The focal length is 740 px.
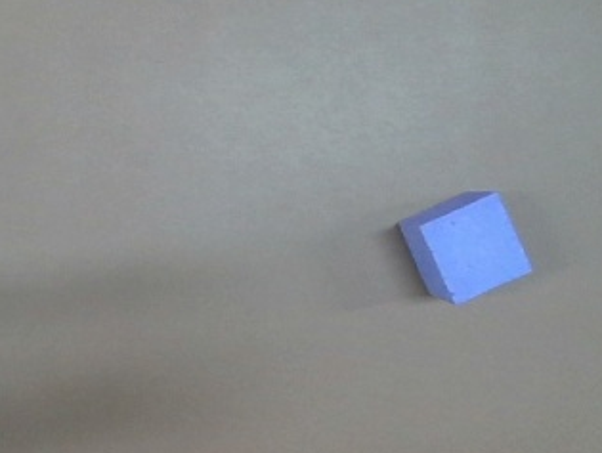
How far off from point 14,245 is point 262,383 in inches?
8.67

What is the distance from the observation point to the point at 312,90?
1.864 ft

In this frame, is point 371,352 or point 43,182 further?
point 371,352

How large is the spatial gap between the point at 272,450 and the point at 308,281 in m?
0.137

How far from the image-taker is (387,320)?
0.584 metres

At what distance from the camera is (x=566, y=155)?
0.592 meters

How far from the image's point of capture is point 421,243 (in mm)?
544

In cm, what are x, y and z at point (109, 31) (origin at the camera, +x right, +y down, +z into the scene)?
(-14.2, -14.5, 54.8)

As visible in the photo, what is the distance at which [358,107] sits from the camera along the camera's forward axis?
57.3cm

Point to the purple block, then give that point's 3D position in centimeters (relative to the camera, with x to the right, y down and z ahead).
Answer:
(467, 243), at (11.3, 1.3, 53.3)

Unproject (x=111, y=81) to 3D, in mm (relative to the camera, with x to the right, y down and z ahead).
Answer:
(-142, -109, 550)

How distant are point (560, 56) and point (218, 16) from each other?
25.6 centimetres

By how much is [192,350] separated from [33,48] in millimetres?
258

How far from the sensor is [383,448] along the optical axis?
0.588m

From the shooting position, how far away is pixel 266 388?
1.885ft

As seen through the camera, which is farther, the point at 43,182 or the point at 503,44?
the point at 503,44

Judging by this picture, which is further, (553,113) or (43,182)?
(553,113)

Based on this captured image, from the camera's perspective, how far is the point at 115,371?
0.559 m
